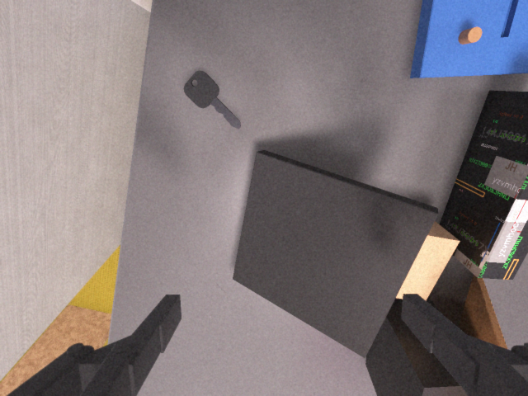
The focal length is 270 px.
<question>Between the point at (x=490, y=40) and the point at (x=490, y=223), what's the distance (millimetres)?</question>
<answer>104 mm</answer>
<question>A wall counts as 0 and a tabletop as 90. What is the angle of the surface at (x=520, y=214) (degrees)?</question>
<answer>90 degrees</answer>
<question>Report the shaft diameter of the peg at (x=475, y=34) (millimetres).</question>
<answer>7 mm</answer>
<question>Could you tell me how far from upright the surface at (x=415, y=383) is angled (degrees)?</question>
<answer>0 degrees</answer>
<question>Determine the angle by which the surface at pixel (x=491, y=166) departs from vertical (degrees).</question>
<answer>0 degrees</answer>
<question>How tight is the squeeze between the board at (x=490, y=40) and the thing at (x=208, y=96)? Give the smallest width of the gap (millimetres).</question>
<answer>109 mm</answer>
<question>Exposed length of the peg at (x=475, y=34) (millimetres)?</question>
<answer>8 mm</answer>
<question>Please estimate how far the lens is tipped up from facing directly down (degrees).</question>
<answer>23 degrees</answer>
